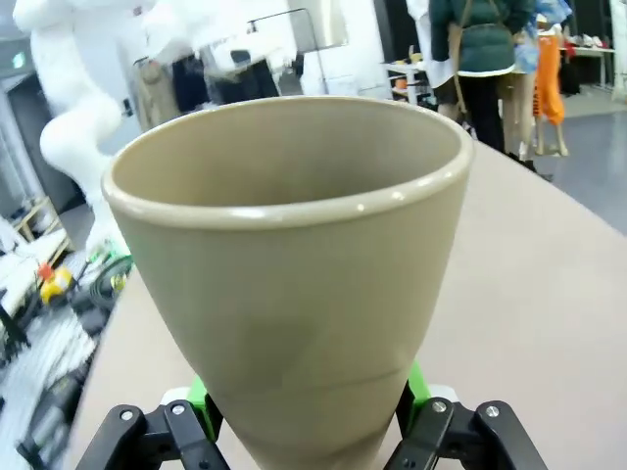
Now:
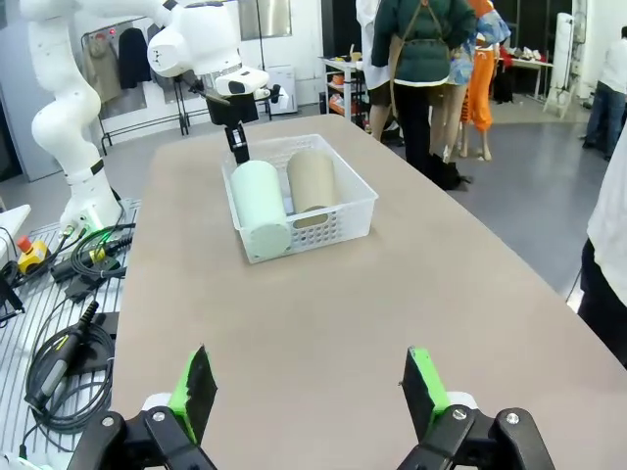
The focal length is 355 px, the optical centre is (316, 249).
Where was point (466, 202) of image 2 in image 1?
hidden
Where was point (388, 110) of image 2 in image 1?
[456, 108]
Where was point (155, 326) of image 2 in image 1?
[128, 384]
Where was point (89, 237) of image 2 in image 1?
[114, 264]
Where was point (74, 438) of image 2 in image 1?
out of view
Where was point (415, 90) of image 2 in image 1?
[482, 81]
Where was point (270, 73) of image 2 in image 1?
[331, 85]
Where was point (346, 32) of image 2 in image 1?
[405, 37]
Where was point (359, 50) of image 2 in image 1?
[418, 50]
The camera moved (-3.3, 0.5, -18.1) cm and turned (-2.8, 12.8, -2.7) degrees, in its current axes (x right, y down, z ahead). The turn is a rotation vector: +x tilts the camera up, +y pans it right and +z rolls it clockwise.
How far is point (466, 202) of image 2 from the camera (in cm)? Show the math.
Same point in image 1: hidden, so can't triangulate
Depth by eye ≈ 227.8 cm
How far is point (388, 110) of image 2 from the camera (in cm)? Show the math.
Same point in image 1: (456, 108)
Lens distortion: too large to triangulate
Depth by eye ≈ 237.2 cm
